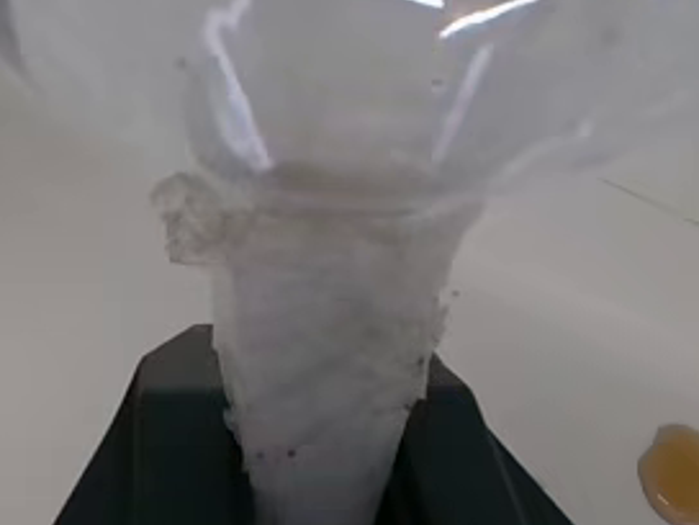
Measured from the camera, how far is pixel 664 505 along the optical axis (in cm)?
16.0

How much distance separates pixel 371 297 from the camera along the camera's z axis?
64 mm

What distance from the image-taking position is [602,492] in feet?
0.527

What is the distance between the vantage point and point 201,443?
69 millimetres

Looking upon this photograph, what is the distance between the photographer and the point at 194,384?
7.4 centimetres

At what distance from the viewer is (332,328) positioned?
0.064 metres

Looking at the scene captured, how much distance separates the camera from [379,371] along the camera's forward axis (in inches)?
2.64

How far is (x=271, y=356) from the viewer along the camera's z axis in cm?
6.5

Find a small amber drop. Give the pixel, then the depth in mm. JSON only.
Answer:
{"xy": [679, 472], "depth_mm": 166}
